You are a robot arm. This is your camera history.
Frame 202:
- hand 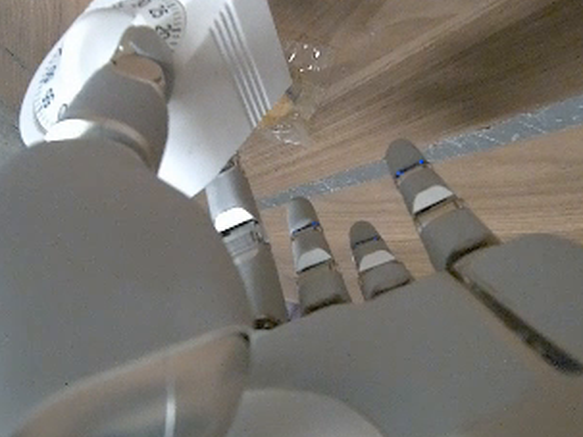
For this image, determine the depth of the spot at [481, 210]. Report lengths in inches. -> 14 inches
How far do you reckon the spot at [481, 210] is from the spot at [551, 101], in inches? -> 5 inches
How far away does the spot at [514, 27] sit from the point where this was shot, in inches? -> 9 inches
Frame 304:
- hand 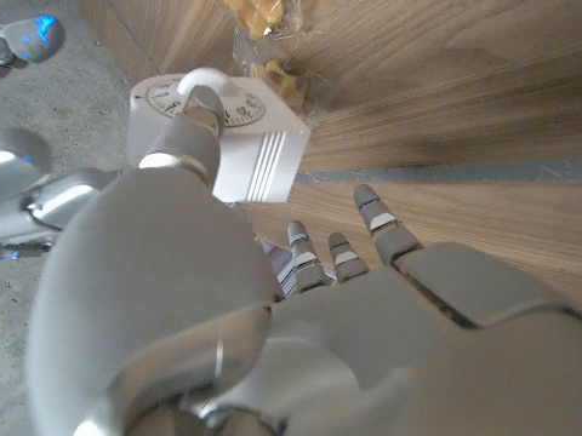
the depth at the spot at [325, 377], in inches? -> 2 inches
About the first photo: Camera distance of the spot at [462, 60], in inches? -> 10 inches
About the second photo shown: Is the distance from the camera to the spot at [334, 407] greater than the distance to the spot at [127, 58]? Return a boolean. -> False
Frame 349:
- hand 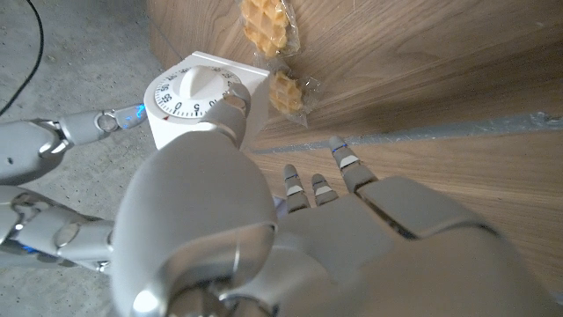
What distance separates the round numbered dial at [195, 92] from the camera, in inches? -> 5 inches
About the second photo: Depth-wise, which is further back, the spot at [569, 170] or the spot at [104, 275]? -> The spot at [569, 170]
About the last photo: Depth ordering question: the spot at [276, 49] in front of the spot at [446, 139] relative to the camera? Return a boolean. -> False
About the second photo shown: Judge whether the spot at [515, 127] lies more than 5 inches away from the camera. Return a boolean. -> True
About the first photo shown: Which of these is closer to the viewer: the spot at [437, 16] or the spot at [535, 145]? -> The spot at [437, 16]
